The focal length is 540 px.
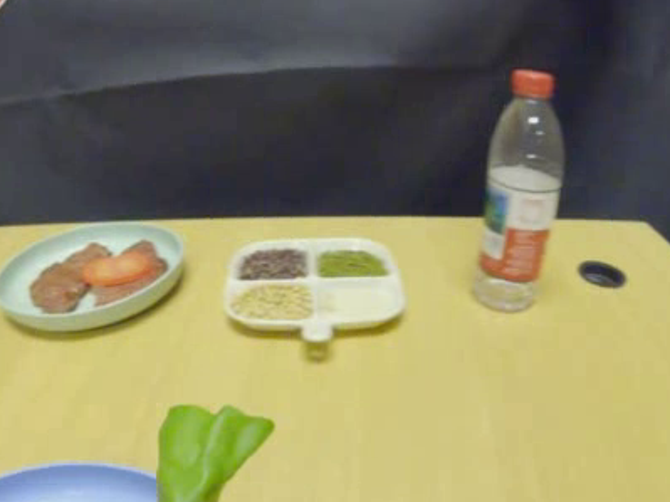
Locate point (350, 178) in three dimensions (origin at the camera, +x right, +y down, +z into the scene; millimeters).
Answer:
(25, -121, 791)

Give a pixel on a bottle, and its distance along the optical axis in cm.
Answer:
(521, 198), 43.6 cm

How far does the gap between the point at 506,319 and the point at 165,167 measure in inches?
21.35

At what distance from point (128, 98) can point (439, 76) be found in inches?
17.61

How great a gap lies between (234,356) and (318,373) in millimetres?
71

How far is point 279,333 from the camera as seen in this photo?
45.1 cm

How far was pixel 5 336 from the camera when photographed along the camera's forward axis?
0.433 metres

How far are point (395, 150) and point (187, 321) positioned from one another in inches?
17.71

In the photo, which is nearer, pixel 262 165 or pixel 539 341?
pixel 539 341

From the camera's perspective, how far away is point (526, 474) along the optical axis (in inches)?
11.99

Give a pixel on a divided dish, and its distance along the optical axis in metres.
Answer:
(314, 286), 0.501 metres

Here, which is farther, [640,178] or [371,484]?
[640,178]

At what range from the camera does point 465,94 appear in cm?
74.2

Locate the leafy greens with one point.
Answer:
[200,465]

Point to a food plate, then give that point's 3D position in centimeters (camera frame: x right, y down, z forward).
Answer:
(91, 272), at (-24.5, 2.3, 50.9)

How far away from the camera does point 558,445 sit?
326 mm

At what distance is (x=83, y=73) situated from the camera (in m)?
0.695

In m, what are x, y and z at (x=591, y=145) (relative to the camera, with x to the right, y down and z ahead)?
(0.419, -0.195, 0.776)

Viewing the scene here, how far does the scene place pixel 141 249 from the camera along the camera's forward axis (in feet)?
1.825

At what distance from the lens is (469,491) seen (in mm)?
295

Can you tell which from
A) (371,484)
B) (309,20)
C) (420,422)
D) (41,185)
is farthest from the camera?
(41,185)
